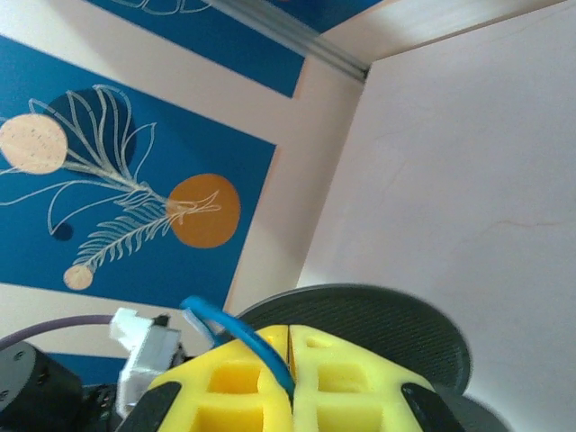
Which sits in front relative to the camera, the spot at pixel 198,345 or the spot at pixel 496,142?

It's the spot at pixel 496,142.

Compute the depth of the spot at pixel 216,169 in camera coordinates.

Depth: 29.7 in.

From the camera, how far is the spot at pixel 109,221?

It's 27.1 in away.

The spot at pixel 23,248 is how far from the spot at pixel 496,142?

I get 31.3 in.

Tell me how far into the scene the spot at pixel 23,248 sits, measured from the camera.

25.2 in from the camera.

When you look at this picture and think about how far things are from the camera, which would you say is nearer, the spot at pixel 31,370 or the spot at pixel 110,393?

I'd say the spot at pixel 31,370.

